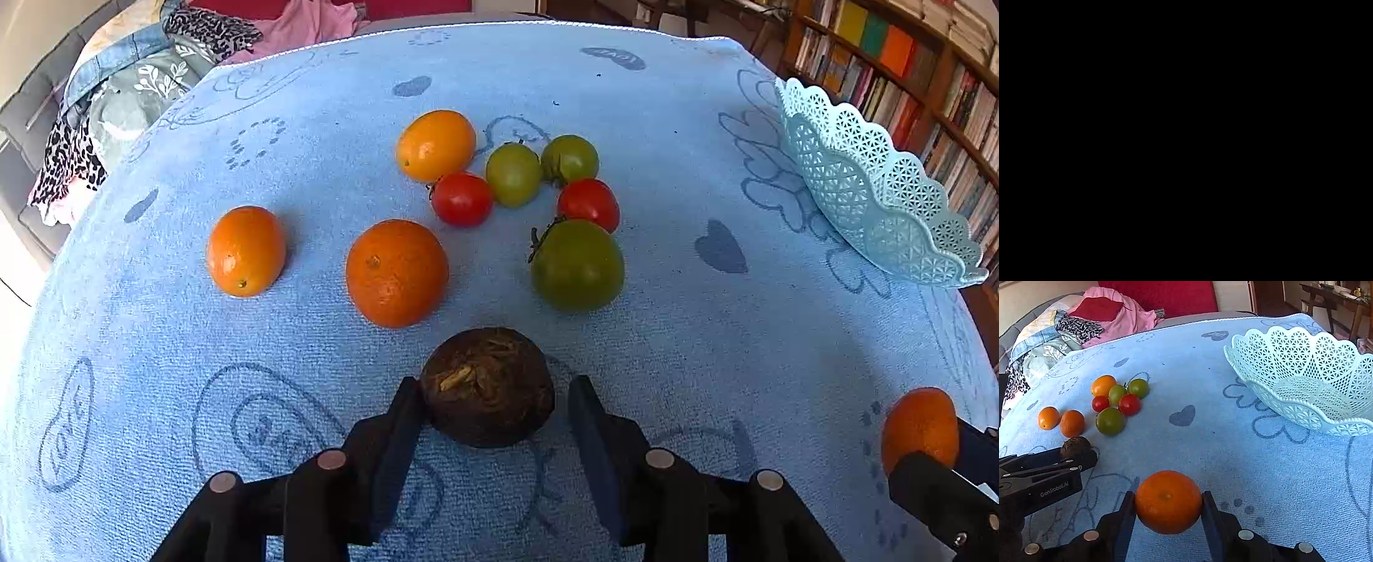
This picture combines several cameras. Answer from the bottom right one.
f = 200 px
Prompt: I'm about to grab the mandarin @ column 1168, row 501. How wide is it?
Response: 3.8 cm

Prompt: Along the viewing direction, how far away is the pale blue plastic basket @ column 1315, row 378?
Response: 21.5 cm

